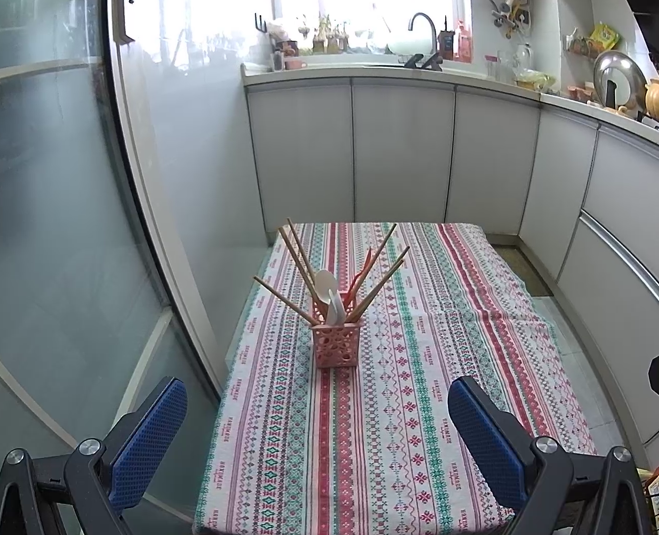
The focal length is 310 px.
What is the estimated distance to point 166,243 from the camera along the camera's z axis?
1.330ft

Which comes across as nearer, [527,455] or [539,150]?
[527,455]

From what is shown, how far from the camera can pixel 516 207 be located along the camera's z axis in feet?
4.165

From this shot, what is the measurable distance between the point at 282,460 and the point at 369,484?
12.0 cm

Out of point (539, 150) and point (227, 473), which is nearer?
point (227, 473)

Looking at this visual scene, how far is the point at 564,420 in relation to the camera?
1.177 ft

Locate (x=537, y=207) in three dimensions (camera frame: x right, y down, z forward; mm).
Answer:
(924, -282, 1152)

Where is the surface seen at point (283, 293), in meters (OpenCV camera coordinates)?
(-0.097, 0.055, 0.662)

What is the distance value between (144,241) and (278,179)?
97.7 centimetres

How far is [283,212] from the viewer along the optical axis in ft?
4.482

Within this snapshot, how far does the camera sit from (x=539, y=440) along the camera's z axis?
6.3 centimetres

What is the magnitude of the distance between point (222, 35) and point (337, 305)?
0.957m

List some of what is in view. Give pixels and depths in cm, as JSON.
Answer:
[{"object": "striped table", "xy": [396, 445], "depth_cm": 37.4}]

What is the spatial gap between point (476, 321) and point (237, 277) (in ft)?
2.579

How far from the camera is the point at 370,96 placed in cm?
106.6

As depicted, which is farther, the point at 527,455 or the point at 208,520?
the point at 208,520

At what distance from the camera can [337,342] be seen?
1.499 feet

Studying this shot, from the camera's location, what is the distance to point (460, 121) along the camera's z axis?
1087 millimetres
